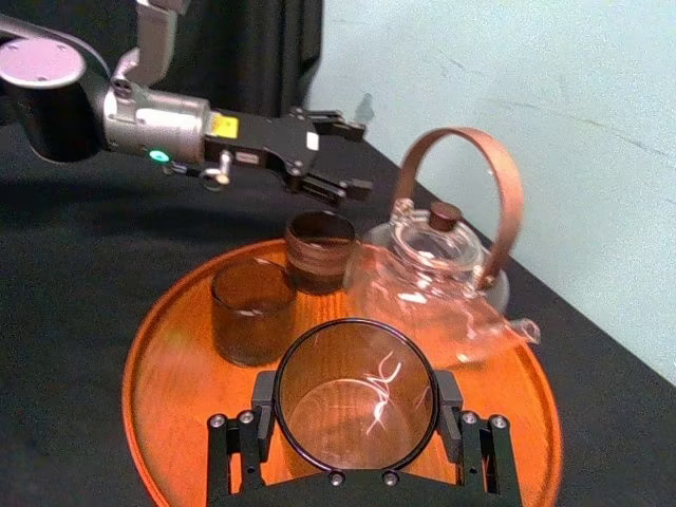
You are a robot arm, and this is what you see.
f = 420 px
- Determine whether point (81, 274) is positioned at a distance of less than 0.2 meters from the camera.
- Nope.
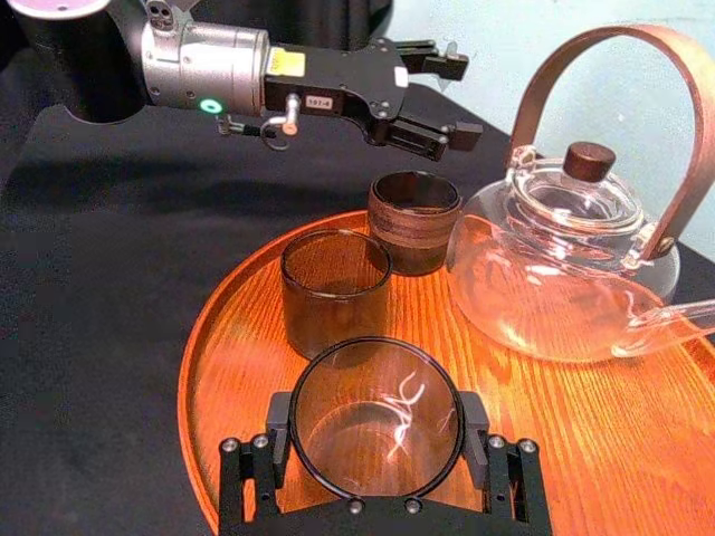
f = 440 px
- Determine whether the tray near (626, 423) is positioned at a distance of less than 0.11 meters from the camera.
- Nope.
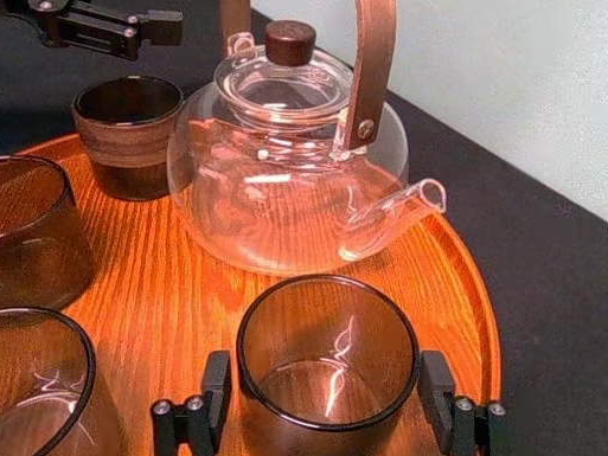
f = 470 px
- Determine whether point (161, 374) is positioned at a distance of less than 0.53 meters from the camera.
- Yep.
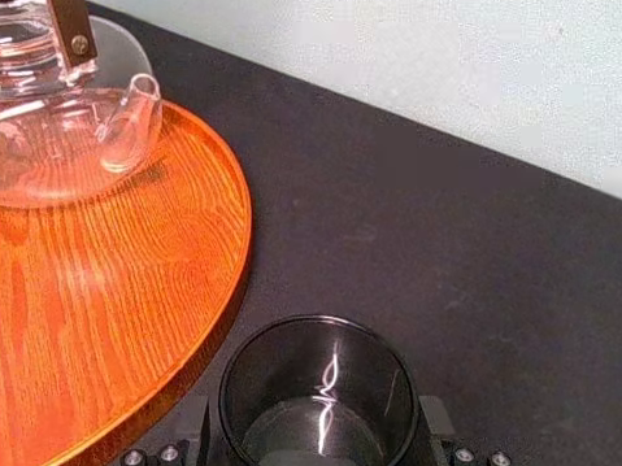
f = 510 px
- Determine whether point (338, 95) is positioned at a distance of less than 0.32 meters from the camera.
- Nope.
